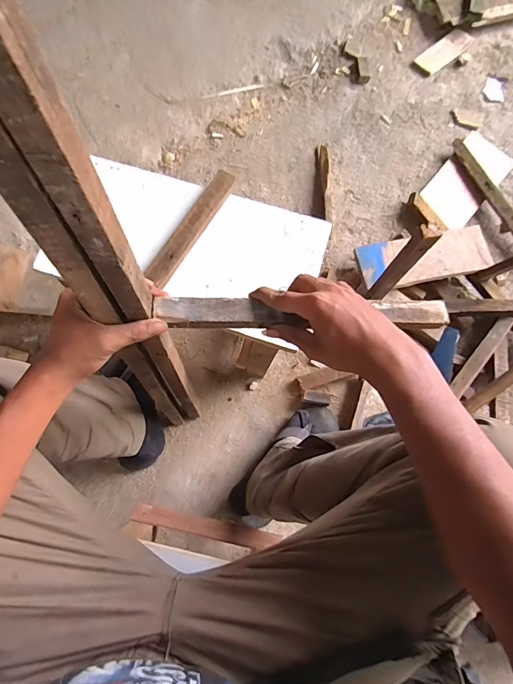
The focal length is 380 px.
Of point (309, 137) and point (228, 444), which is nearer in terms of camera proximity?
point (228, 444)

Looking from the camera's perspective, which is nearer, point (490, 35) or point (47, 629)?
point (47, 629)

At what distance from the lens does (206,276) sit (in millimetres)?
590

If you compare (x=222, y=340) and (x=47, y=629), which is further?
(x=222, y=340)

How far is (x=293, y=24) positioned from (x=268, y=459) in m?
1.10

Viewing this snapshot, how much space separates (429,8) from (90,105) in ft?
3.13

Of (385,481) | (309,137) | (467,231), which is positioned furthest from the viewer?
(309,137)

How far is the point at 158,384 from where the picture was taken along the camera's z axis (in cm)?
54.5

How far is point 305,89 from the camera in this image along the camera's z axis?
40.27 inches

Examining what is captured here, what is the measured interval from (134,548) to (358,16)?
4.448 feet

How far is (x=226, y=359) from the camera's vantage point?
818 millimetres

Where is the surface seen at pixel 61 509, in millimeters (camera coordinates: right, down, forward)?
(-209, 179, 385)

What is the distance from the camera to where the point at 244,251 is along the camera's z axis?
23.97 inches

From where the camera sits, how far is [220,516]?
29.08 inches

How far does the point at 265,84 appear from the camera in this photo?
3.270ft

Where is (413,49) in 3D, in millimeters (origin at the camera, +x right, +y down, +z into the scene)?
(423, -793, 1080)

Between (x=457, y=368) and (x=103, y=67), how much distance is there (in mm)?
1111

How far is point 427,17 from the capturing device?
3.609 ft

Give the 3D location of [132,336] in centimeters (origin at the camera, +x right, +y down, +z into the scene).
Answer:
(-12.2, -0.5, 36.5)

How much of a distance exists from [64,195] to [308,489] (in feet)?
1.50

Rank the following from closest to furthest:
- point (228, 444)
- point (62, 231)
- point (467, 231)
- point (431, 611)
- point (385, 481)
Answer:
point (62, 231), point (431, 611), point (385, 481), point (228, 444), point (467, 231)

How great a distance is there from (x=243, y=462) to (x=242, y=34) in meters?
1.06

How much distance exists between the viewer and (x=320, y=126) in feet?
3.25
